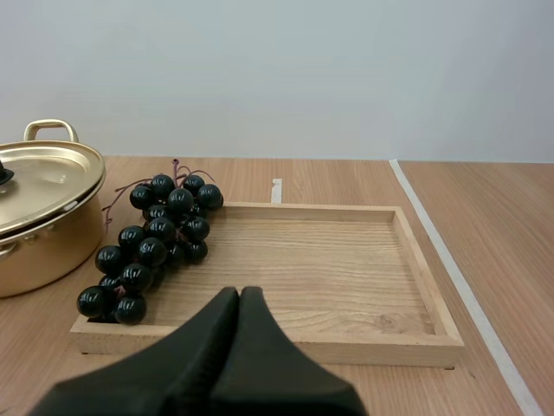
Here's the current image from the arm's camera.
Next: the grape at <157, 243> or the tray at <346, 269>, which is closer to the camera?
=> grape
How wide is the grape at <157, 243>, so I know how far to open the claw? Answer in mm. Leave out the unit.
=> 20
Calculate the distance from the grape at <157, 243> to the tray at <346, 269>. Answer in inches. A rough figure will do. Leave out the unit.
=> 6
